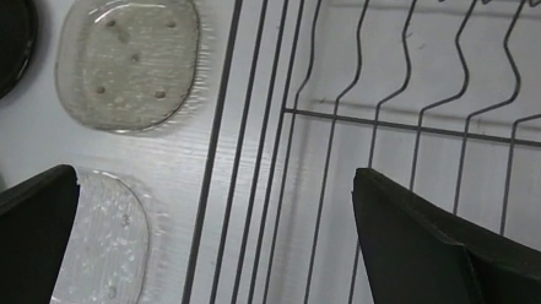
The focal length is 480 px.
Question: Does reaching the dish rack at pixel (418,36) mean moving the hand left or right?
Answer: right

Question: How far in front of the end effector tip, along its axis, is the dish rack (inches)?
Answer: 8.2 in

